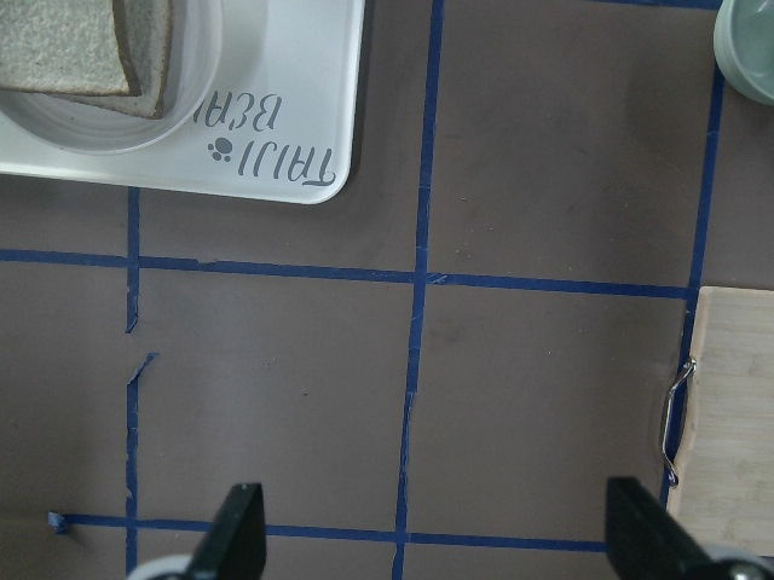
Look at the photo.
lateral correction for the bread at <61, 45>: left
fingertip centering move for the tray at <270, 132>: left 11.2 cm, then up 15.4 cm
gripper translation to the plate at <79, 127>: left 26.9 cm, then up 15.8 cm, then forward 32.2 cm
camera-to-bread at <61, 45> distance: 40.5 cm
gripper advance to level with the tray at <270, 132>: 32.4 cm
